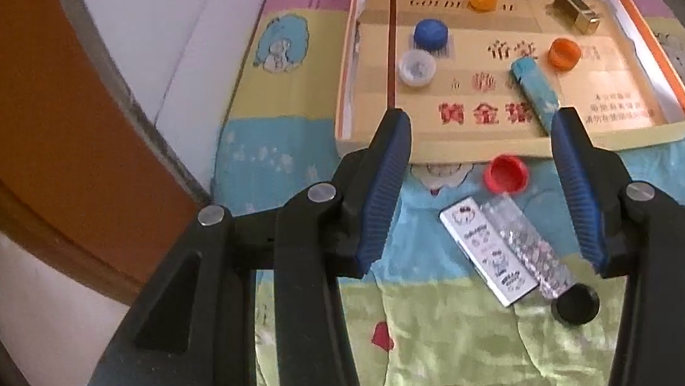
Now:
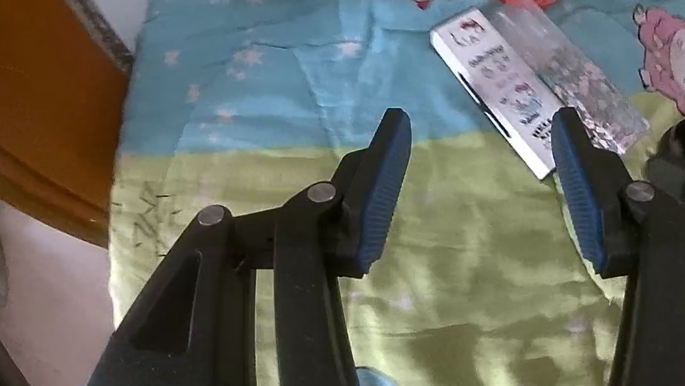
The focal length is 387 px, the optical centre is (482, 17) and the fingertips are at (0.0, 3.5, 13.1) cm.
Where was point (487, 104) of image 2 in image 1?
[474, 261]
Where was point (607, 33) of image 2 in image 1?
[559, 210]
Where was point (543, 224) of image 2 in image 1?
[504, 331]
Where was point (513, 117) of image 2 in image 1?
[490, 271]
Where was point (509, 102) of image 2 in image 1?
[488, 262]
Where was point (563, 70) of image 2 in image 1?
[523, 245]
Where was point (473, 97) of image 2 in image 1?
[466, 256]
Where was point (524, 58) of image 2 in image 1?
[499, 234]
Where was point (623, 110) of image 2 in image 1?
[559, 270]
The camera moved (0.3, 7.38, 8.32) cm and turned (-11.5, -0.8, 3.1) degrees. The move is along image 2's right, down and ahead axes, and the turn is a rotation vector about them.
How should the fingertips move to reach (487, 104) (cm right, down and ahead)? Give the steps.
In image 1: (474, 261)
Lens distortion: too large to triangulate
Depth ≈ 14.7 cm
Right of the camera = (x - centre x) × depth / focal length = (487 - 482) × 14.7 / 387 = 0.2 cm
Down from the camera = (y - centre y) × depth / focal length = (104 - 17) × 14.7 / 387 = 3.3 cm
Offset = (right, down, depth) - fingertips = (0.2, 3.3, 14.7) - (0.0, 3.5, 13.1) = (0.2, -0.2, 1.6) cm
Between the fingers? no
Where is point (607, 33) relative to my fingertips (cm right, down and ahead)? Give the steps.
In image 1: (559, 210)
Lens distortion: too large to triangulate
Depth ≈ 18.7 cm
Right of the camera ≈ 6.2 cm
Down from the camera ≈ 0.8 cm
Offset = (right, down, depth) - fingertips = (6.2, 0.8, 18.7) - (0.0, 3.5, 13.1) = (6.2, -2.7, 5.6) cm
Between the fingers? no
